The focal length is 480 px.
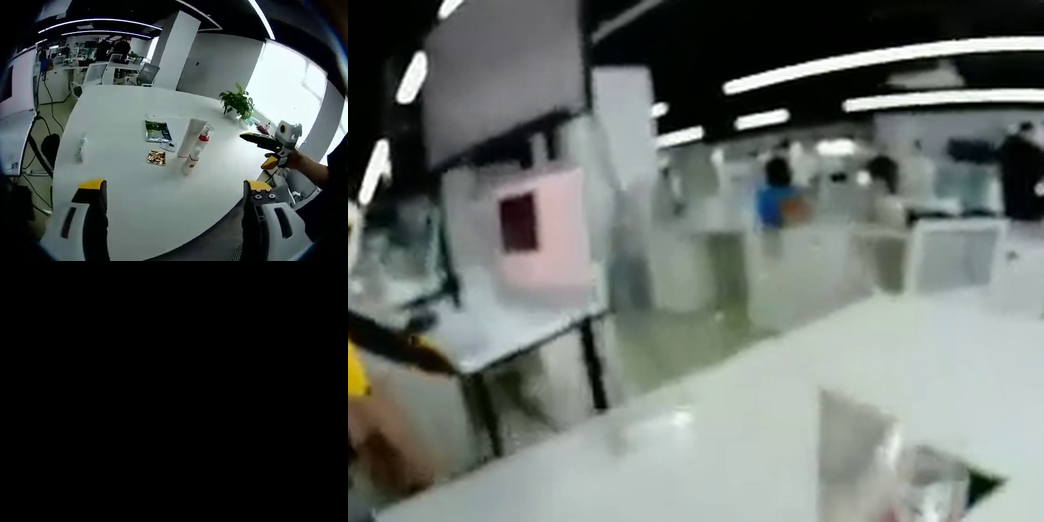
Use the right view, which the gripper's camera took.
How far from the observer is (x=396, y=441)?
141.1 centimetres

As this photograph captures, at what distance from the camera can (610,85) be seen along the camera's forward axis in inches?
184.10

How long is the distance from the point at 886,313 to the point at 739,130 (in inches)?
173.32

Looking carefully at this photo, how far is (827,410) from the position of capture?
0.248 metres

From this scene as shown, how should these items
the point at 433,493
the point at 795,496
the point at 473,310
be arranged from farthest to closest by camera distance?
the point at 473,310
the point at 433,493
the point at 795,496

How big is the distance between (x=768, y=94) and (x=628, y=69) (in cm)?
147.9

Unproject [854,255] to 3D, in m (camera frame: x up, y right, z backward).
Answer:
(0.054, 0.905, -2.665)

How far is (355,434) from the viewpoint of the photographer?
1304 mm

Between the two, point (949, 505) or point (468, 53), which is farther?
point (468, 53)

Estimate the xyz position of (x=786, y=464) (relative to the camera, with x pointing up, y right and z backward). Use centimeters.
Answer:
(-22.0, 10.1, -48.7)

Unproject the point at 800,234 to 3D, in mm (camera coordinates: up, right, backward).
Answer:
(168, 625, -2864)

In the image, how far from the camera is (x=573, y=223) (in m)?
0.773

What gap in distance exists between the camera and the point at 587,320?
76.4 centimetres

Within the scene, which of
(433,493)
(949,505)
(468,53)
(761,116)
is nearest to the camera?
(949,505)

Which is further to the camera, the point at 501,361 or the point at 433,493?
the point at 501,361

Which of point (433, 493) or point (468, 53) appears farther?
point (468, 53)

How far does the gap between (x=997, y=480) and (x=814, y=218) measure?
9.363 ft

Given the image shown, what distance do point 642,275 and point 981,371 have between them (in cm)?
386.7

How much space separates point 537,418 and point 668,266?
2177 millimetres

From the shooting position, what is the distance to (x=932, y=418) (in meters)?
0.535

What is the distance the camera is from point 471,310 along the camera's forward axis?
90.9cm

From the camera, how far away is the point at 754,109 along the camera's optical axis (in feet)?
16.442

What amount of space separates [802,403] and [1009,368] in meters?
0.359
